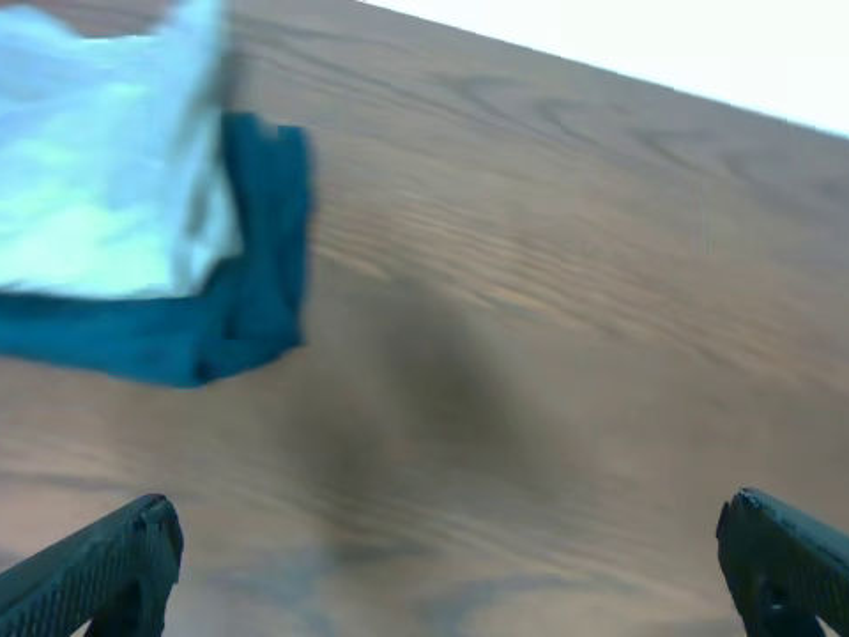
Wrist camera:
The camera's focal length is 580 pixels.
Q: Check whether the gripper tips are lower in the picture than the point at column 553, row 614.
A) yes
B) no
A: B
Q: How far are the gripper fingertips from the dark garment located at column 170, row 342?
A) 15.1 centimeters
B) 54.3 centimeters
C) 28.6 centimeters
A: C
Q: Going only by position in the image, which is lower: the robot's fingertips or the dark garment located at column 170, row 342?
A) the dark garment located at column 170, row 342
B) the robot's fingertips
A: B
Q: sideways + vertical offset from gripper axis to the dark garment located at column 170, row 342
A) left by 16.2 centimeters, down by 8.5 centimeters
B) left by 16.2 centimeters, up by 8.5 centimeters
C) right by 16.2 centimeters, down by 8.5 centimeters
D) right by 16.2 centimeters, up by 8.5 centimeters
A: A
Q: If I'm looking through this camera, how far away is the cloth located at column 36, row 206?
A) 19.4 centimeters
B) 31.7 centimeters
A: B
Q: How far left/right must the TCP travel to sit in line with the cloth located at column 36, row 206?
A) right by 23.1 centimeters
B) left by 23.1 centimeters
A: B
